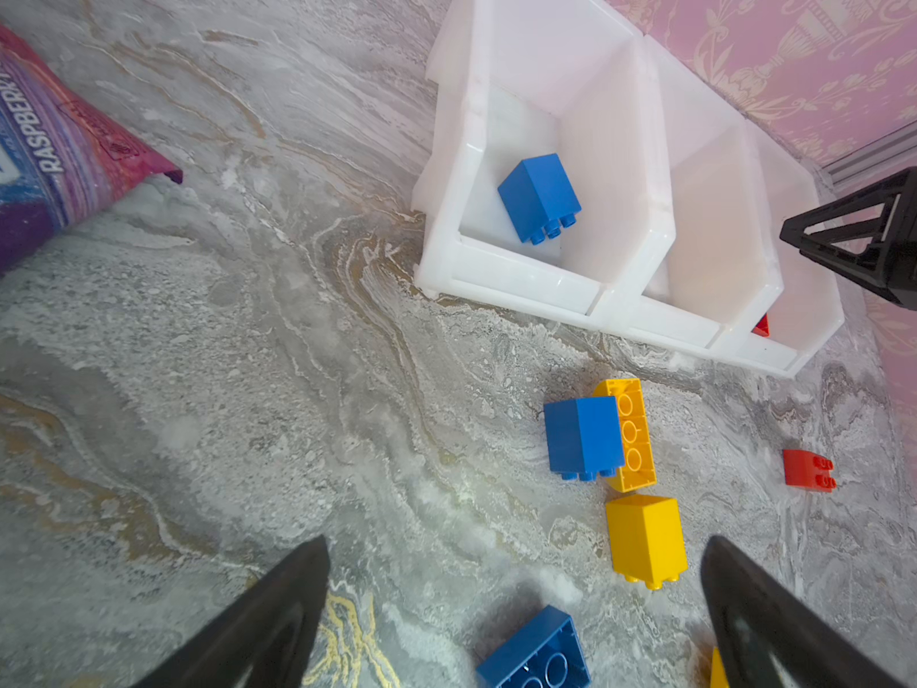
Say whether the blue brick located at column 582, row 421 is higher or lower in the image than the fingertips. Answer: The blue brick located at column 582, row 421 is higher in the image.
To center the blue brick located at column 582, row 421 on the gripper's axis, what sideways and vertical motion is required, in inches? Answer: Move 1.5in right and 1.9in down.
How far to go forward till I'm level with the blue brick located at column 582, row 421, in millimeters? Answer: 111mm.
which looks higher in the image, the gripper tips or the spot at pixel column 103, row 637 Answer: In the image, the gripper tips appear higher than the spot at pixel column 103, row 637.
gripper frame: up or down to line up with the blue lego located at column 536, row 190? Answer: Move the gripper up.
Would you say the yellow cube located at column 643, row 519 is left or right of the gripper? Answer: Right.
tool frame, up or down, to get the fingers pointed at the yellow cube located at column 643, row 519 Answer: The gripper should go down.
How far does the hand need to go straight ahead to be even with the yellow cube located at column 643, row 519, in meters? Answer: Close to 0.094m.
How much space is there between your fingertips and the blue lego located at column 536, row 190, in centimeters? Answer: 19.3cm away.
